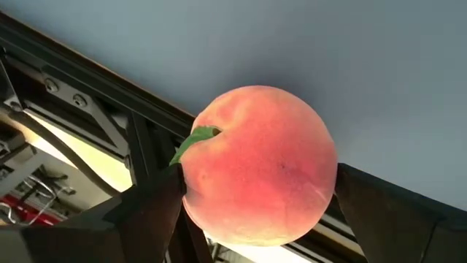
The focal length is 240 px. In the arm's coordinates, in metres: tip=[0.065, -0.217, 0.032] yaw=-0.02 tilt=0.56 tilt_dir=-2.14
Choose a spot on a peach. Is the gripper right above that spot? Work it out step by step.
Peach: at (260, 167)
Where the gripper would land: (257, 175)
Gap right in the picture: about 0.002 m
Gap up in the picture: about 0.017 m
Picture right, in the arm's axes = (cos(yaw), sin(yaw)) = (cos(-0.02), sin(-0.02)) = (1.000, -0.020)
Picture up, in the arm's axes = (-sin(yaw), cos(yaw)) = (0.020, 1.000)
Move = gap right * picture right + gap up * picture up = 0.002 * (1.000, -0.020) + 0.017 * (0.020, 1.000) = (0.002, 0.017) m
Target = tip + move = (0.065, -0.217) + (0.002, 0.017) = (0.067, -0.200) m
Length of the move = sqrt(0.002^2 + 0.017^2) = 0.017 m
Lined up (within 0.02 m)? 0.017 < 0.02, so yes
